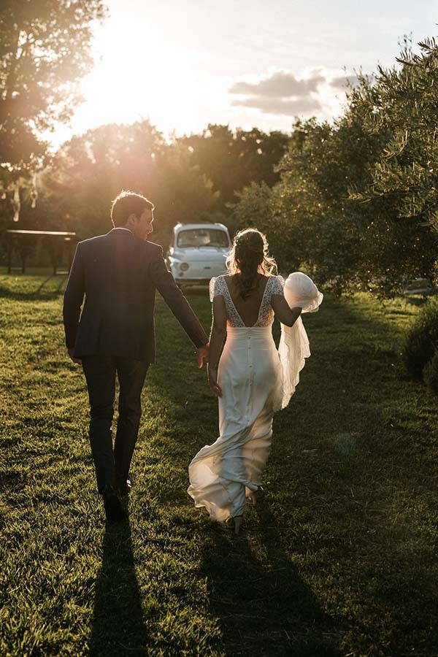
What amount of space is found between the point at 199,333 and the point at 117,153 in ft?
118

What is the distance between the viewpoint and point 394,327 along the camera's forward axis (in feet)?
46.7

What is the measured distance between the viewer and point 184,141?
60031mm

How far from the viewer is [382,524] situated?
505 centimetres

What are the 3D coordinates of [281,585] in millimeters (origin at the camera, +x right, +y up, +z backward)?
(355, -1464, -4051)

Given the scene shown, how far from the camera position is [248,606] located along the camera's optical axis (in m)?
3.82

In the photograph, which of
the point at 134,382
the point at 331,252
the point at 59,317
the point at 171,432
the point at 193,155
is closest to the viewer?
the point at 134,382

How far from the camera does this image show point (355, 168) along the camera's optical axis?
1070 centimetres

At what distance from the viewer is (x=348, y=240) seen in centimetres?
1076

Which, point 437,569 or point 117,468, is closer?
point 437,569

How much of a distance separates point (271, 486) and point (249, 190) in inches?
957

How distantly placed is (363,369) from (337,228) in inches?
86.9

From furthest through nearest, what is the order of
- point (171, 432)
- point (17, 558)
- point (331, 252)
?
1. point (331, 252)
2. point (171, 432)
3. point (17, 558)

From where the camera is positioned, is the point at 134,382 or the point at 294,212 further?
the point at 294,212

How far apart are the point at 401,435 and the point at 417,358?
2925mm

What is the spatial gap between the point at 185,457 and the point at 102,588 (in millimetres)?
2641

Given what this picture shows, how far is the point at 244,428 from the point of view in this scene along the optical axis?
4973 millimetres

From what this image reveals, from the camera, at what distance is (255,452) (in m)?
5.05

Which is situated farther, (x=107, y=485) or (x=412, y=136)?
(x=412, y=136)

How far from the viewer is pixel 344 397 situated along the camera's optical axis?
9.02 m

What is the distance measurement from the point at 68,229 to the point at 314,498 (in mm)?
32081

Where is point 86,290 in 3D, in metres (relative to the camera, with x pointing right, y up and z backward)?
(-0.93, 0.27, -5.00)

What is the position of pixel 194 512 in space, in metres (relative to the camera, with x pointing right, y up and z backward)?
(-0.18, -1.33, -5.15)
